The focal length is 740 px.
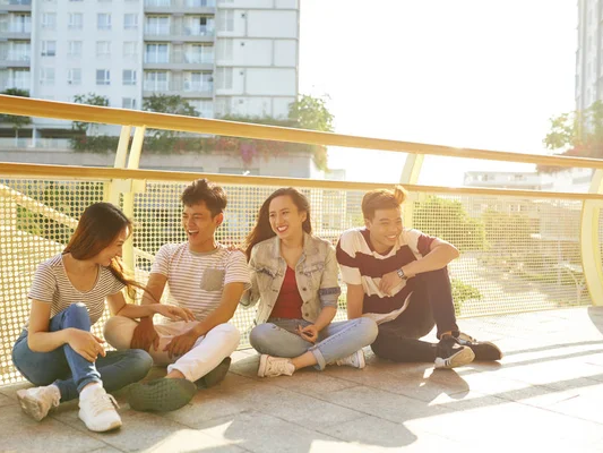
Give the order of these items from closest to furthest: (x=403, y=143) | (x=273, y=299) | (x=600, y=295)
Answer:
(x=273, y=299) → (x=403, y=143) → (x=600, y=295)

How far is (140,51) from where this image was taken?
54.7 metres

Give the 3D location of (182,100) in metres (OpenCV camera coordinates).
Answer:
(-8.47, -8.99, 52.88)

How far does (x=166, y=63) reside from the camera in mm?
55077

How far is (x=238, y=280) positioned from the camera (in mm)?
3507

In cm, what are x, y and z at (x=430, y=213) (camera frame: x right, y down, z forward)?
(86, -9, 497)

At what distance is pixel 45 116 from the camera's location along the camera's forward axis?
3099 mm

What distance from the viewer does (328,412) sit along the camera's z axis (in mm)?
2900

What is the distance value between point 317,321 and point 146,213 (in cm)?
104

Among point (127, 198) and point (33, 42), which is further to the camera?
point (33, 42)

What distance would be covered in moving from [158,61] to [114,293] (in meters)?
54.3

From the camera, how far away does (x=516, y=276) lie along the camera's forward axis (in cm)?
551

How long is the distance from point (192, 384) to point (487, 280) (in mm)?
2931

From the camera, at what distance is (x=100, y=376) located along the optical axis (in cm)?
298

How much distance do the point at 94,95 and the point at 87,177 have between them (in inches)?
1859

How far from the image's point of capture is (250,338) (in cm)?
360

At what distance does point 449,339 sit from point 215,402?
4.42 ft

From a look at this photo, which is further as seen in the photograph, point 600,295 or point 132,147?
point 600,295

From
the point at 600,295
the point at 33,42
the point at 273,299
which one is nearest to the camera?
the point at 273,299

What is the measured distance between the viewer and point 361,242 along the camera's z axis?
4.00 m

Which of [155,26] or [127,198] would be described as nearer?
[127,198]

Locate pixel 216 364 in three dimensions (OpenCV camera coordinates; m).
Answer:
(-0.37, 0.59, 3.20)

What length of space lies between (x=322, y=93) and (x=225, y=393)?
43.2 metres
